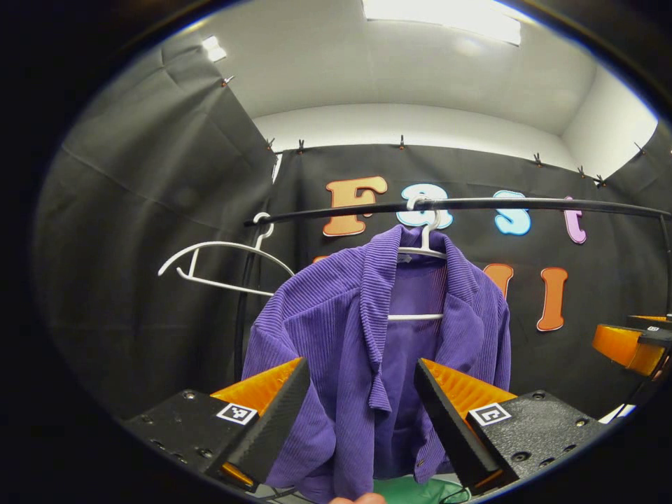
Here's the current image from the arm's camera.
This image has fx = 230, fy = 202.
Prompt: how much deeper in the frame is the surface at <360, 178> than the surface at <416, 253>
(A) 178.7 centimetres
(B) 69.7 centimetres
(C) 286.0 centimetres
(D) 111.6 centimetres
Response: (B)

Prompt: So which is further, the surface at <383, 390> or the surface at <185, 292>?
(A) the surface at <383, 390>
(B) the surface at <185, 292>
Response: (B)

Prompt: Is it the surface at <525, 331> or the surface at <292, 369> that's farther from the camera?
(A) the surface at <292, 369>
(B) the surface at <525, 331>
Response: (B)

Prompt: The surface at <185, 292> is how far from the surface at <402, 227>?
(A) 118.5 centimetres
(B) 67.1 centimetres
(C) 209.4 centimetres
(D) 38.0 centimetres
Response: (B)

